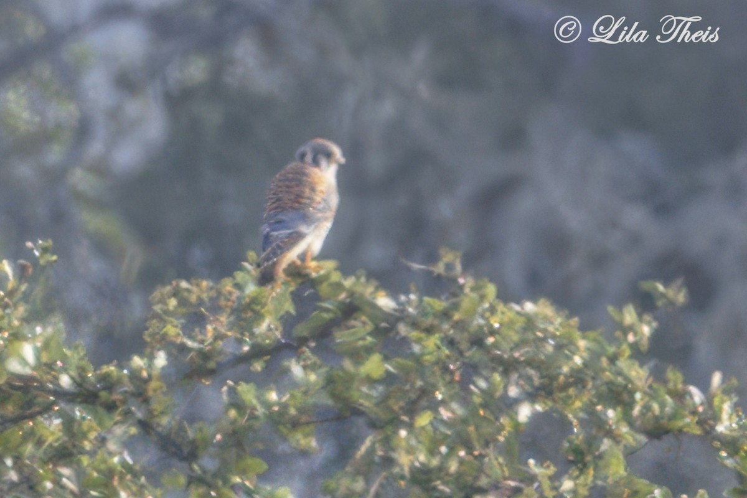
To pick up the american kestrel @ (x=299, y=208), how wide is it across?
It measures about 0.3 ft.

